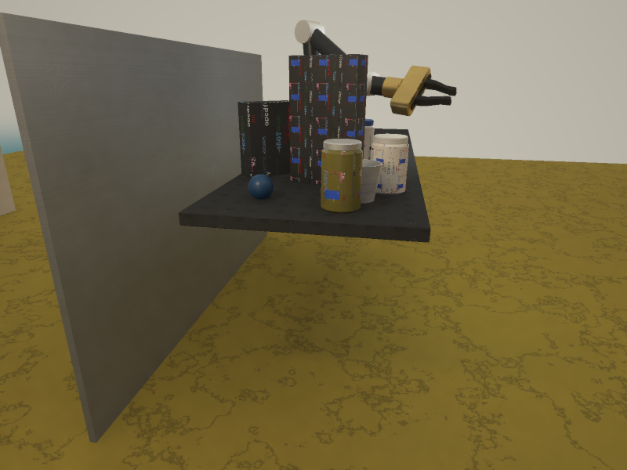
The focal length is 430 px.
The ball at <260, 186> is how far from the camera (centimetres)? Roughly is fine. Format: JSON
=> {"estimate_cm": 94}
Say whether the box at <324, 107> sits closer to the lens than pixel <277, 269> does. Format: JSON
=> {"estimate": true}
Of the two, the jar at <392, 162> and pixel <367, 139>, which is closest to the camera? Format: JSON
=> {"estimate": "jar at <392, 162>"}
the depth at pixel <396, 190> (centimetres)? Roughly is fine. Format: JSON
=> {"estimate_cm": 101}
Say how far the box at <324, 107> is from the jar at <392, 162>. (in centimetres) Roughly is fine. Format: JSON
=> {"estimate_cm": 22}
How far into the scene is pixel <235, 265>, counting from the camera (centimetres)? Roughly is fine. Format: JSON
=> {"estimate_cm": 214}
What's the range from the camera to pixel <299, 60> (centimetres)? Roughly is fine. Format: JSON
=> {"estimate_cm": 103}
